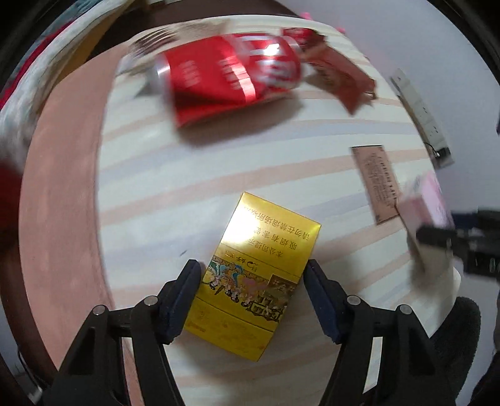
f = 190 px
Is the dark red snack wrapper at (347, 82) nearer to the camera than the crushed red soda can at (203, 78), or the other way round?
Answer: The crushed red soda can is nearer the lens.
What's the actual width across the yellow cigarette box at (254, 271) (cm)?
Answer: I'd estimate 5.2 cm.
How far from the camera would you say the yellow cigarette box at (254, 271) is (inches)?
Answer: Around 4.2 in.
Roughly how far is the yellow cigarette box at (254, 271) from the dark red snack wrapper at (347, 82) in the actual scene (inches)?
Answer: 8.2 in or so.
